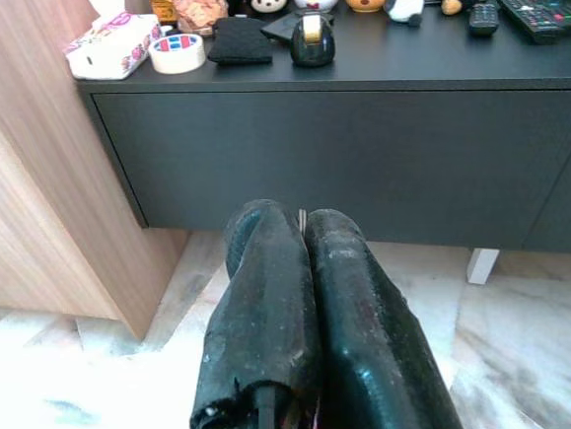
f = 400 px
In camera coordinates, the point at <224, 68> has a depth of 674 mm.
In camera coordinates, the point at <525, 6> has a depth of 720 mm.
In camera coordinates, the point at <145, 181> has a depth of 816 mm.
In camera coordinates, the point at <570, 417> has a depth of 779 mm.
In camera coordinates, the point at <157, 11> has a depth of 841 mm.
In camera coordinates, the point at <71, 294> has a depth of 845 mm.
